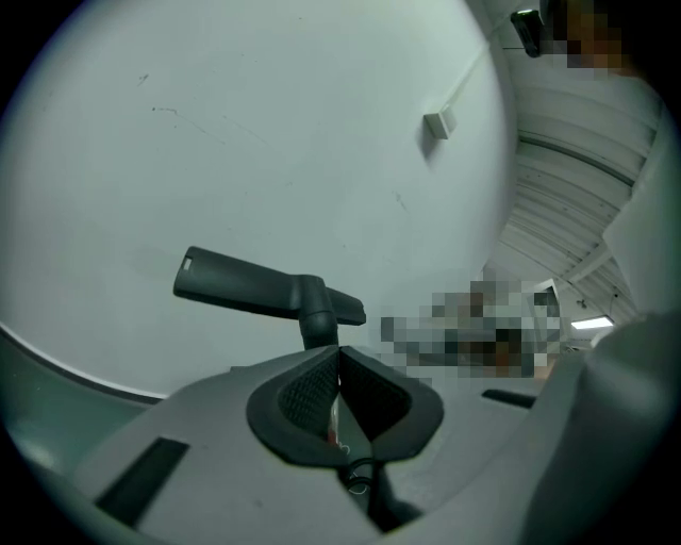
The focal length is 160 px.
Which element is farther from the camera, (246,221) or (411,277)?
(411,277)

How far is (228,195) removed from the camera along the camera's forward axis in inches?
8.26

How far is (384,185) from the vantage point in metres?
0.35

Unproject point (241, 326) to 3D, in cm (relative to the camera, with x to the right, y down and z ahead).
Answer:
(-24.1, 13.2, 34.0)

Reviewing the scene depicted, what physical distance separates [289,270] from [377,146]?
33.2 cm

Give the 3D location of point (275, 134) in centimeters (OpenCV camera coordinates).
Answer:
(-10.4, -21.7, 19.7)

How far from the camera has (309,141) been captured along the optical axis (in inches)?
8.99

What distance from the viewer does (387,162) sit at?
0.32 metres

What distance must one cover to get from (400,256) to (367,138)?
1.213 feet

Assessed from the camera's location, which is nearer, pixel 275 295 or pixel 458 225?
pixel 275 295

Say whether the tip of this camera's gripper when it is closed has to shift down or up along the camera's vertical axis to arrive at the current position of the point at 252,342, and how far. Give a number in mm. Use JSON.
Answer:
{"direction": "down", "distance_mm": 136}

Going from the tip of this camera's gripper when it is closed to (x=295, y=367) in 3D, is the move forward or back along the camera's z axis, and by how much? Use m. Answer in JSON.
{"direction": "back", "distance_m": 0.035}

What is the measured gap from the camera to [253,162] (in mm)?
205

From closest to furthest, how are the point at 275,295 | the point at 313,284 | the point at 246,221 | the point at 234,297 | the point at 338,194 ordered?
1. the point at 234,297
2. the point at 275,295
3. the point at 313,284
4. the point at 246,221
5. the point at 338,194

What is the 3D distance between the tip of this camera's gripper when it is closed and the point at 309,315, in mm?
58

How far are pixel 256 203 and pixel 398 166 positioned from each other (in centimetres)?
33.3

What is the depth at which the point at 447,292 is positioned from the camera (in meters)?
1.13

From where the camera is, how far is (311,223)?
31.2 cm

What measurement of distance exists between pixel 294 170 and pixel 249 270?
8.11 inches

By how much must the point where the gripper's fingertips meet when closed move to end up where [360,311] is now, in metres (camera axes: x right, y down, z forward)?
(0.023, 0.013, 0.151)

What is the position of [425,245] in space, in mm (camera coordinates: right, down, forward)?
(327, -103, 582)

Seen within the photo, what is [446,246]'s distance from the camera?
69.6 centimetres

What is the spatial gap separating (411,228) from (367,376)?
0.50 m

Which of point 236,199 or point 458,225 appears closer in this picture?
point 236,199

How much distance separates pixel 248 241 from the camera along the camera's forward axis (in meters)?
0.26

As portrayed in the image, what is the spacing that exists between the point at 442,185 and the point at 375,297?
1.518ft

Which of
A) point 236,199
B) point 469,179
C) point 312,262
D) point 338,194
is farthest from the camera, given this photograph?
point 469,179
